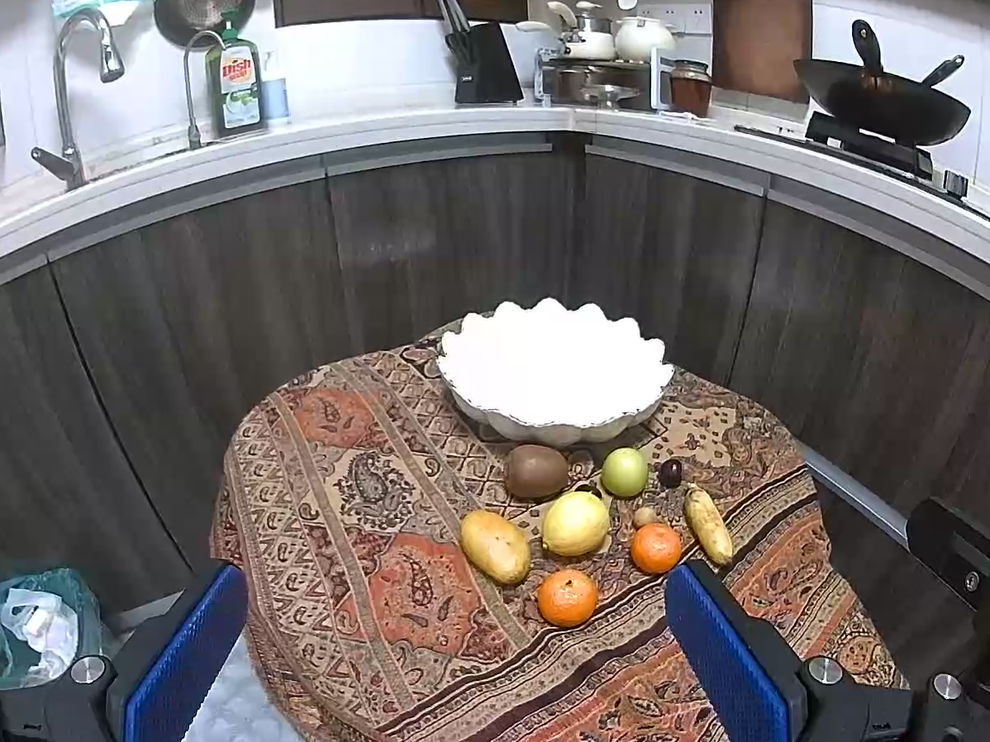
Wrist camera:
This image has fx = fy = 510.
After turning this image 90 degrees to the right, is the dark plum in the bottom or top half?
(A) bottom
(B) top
A
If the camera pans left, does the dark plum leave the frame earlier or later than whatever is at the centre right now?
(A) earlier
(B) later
A
